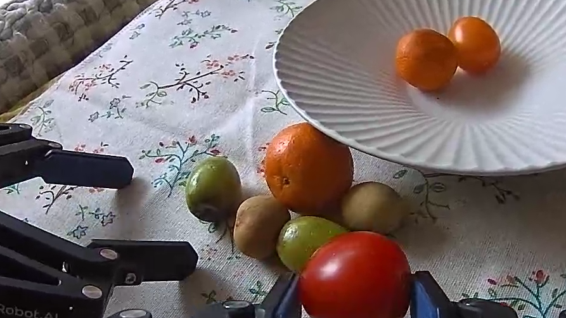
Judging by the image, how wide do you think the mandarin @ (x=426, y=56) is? about 3.6 cm
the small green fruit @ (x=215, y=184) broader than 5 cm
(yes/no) no
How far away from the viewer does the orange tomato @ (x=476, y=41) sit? about 26.6 cm
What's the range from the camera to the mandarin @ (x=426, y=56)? about 25.4 cm
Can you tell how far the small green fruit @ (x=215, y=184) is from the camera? about 21.1 cm
